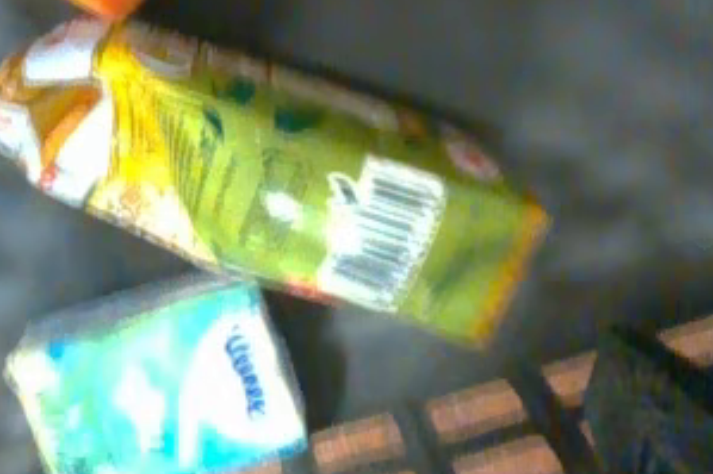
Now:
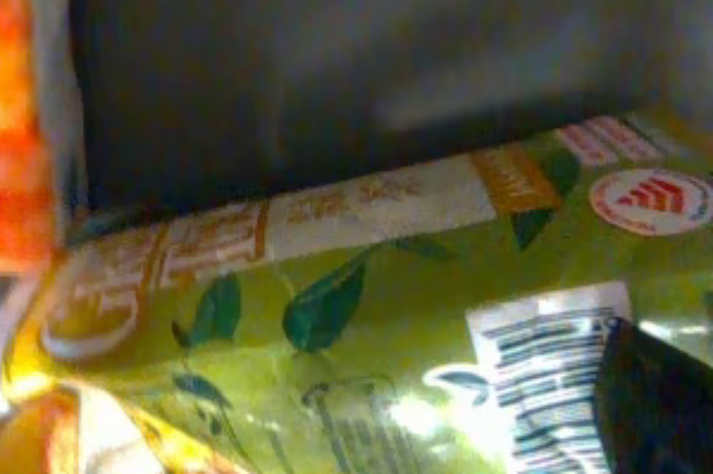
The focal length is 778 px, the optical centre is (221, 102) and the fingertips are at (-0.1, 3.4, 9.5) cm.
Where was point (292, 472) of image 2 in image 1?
[222, 196]
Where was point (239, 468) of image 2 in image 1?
[162, 194]
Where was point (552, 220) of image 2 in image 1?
[422, 143]
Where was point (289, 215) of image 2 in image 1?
[285, 72]
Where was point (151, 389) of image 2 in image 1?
[186, 103]
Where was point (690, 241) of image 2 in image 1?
[482, 185]
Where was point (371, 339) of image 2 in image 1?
[315, 143]
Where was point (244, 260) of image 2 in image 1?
[258, 77]
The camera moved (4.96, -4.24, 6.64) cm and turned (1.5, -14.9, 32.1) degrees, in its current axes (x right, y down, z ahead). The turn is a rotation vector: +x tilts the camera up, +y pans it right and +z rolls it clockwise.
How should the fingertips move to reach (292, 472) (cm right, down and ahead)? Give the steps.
In image 1: (222, 196)
Lens distortion: small
Without the rotation = (222, 196) rotated by (-1.5, 14.9, -32.1) degrees = (478, 147)
Parallax in y = 147 - 472 = -325 px
Pixels from centre = 147 - 102 = 45 px
Depth = (focal length * move down - pixels from centre * move ahead) / parallax = (778 * (-4.24) - 45 * 6.64) / (-325) = (-3298.72 - 298.8) / (-325) = -3597.52 / (-325) = 11.1 cm
Right of the camera = (x - centre x) * depth / focal length = (292 - 221) * 11.1 / 778 = 1.0 cm
Down from the camera = (y - centre y) * depth / focal length = (472 - 102) * 11.1 / 778 = 5.3 cm
Offset = (right, down, depth) - fingertips = (1.0, 5.3, 11.1) - (-0.1, 3.4, 9.5) = (1.1, 1.9, 1.6) cm
Between the fingers? no
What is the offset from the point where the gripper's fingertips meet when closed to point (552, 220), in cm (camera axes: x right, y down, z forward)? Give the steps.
In image 1: (422, 143)
Lens distortion: small
Without the rotation = (422, 143) rotated by (-1.5, 14.9, -32.1) degrees = (643, -17)
Parallax in y = -17 - 220 = -237 px
Pixels from centre = -17 - 102 = -119 px
Depth = (focal length * move down - pixels from centre * move ahead) / parallax = (778 * (-4.24) - (-119) * 6.64) / (-237) = (-3298.72 - (-790.16)) / (-237) = -2508.56 / (-237) = 10.6 cm
Right of the camera = (x - centre x) * depth / focal length = (552 - 221) * 10.6 / 778 = 4.5 cm
Down from the camera = (y - centre y) * depth / focal length = (220 - 102) * 10.6 / 778 = 1.6 cm
Offset = (right, down, depth) - fingertips = (4.5, 1.6, 10.6) - (-0.1, 3.4, 9.5) = (4.6, -1.8, 1.1) cm
Between the fingers? no
